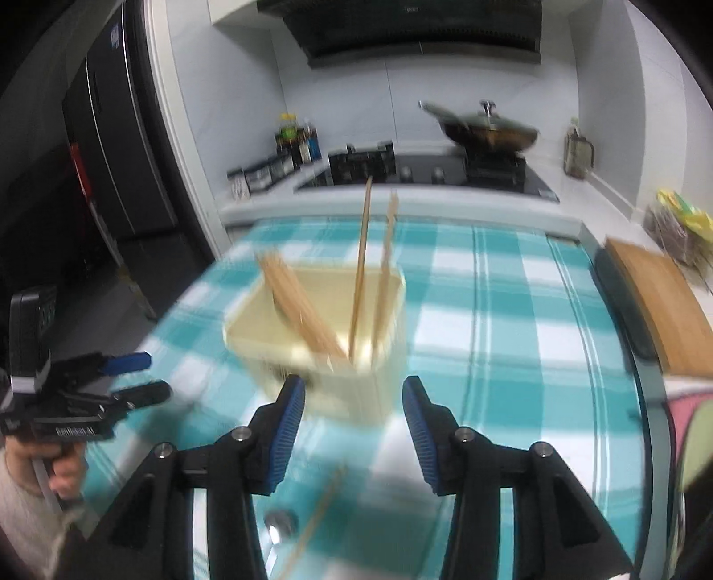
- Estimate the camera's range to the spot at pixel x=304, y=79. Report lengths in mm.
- The depth is 872 mm.
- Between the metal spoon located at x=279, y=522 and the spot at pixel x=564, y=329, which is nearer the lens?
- the metal spoon located at x=279, y=522
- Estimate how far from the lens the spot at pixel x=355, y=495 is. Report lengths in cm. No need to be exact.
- The spot at pixel x=355, y=495 sits about 22 cm away.
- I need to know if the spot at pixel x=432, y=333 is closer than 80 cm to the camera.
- yep
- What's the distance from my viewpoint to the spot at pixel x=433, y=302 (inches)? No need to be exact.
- I'd say 16 in.
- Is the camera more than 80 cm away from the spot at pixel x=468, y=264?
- nope
